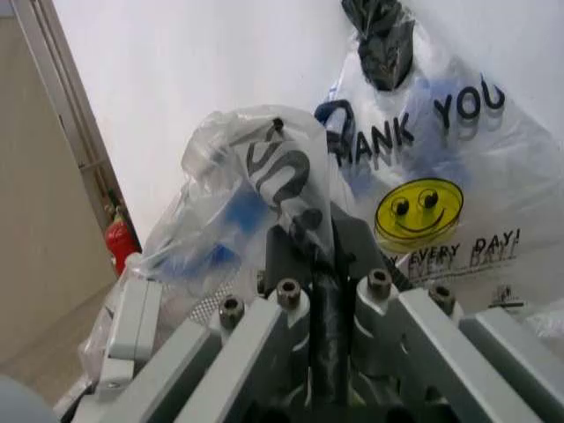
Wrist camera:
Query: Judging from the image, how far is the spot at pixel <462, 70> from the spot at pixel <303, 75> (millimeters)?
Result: 220 millimeters
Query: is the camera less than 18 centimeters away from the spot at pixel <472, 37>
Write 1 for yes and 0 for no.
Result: 0
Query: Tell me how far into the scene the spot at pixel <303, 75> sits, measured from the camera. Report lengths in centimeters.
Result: 46.1 centimeters
